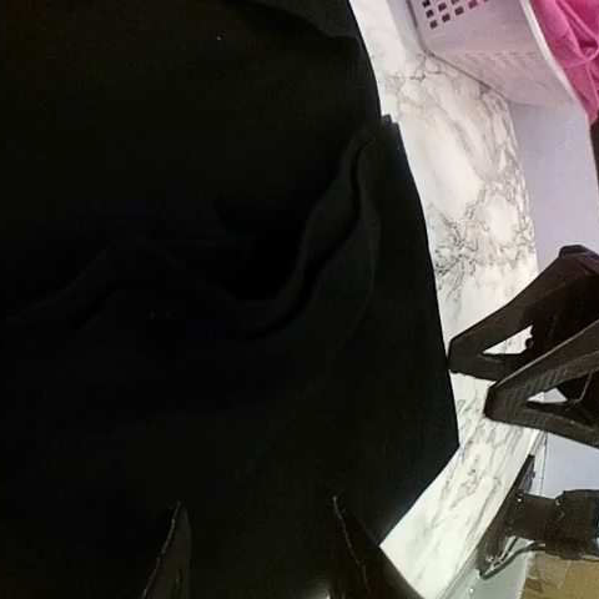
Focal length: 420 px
Say the black cloth seen at <141, 280> is blown leftward. Does it drift toward the edge or the middle of the image?
the edge

If this photo were rotated 180 degrees, which side would the basket seen at <491, 38> be on, left or right?
left

